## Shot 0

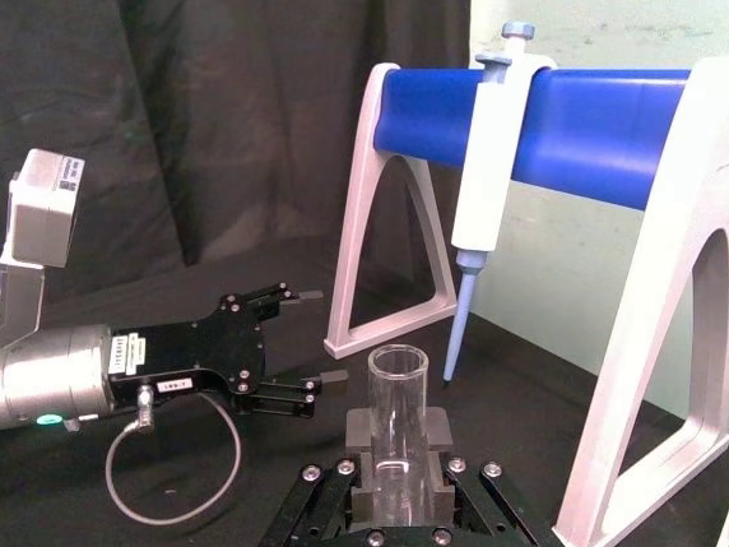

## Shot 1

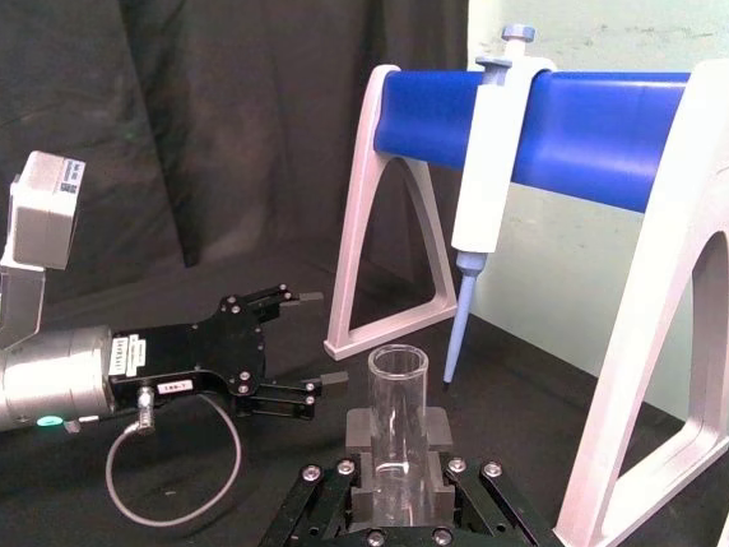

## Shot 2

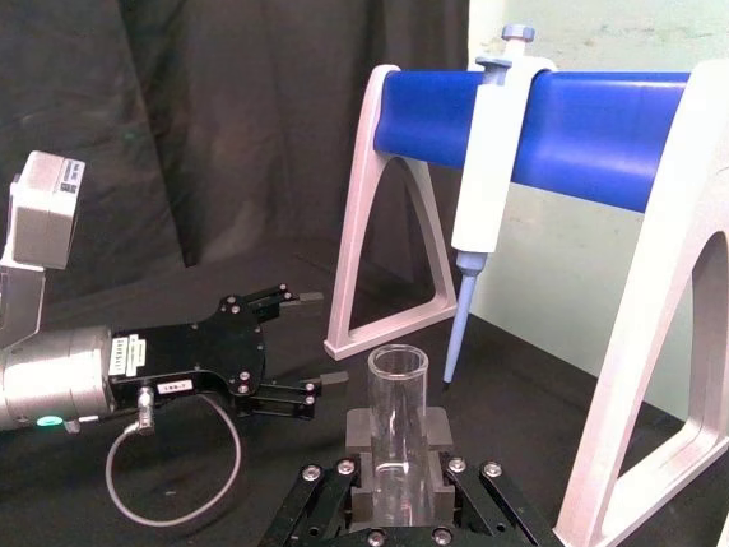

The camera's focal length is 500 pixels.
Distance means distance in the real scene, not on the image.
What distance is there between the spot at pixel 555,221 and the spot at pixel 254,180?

Roughly 47.3 centimeters.

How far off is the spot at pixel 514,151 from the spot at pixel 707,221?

Roughly 10.9 centimeters.

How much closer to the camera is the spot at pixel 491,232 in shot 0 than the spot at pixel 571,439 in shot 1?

8.6 centimeters.

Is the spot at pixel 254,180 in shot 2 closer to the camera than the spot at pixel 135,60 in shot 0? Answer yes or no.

No.

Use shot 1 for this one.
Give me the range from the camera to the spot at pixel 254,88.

Roughly 70.4 centimeters.

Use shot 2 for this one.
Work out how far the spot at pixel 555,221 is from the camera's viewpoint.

Roughly 79.2 centimeters.

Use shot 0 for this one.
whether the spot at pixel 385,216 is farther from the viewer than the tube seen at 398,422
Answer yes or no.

Yes.

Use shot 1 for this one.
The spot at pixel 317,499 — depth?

Roughly 13.3 centimeters.

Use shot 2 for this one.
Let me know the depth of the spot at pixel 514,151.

Roughly 30.4 centimeters.

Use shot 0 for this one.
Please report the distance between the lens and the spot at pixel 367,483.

Roughly 13.9 centimeters.

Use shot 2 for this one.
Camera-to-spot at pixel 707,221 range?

Roughly 24.1 centimeters.

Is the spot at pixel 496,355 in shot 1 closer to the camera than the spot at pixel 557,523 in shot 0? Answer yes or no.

No.

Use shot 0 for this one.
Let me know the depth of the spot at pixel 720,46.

Roughly 54.5 centimeters.

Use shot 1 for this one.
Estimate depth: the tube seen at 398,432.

Roughly 14.3 centimeters.

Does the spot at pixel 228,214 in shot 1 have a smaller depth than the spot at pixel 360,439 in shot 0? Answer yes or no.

No.

